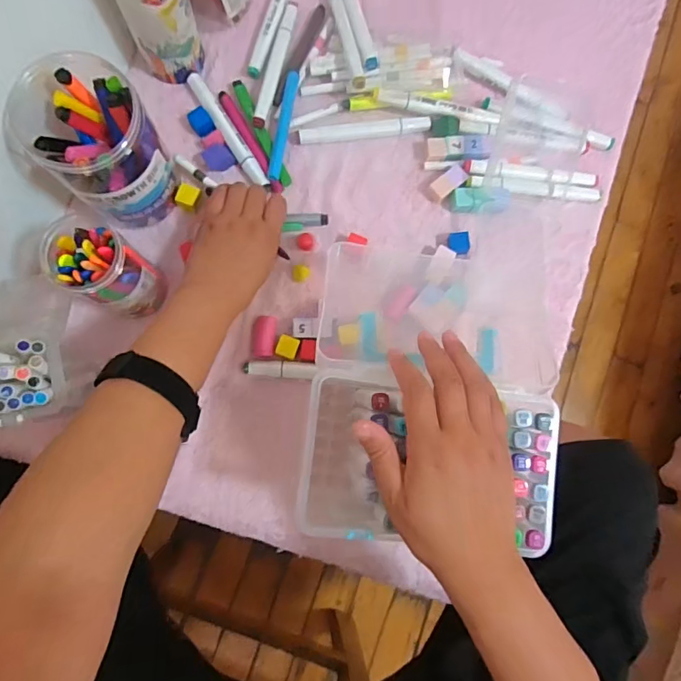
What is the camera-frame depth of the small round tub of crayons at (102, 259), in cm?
43.6
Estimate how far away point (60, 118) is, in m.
0.394
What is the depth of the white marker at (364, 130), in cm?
51.7
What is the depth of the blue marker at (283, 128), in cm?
51.4
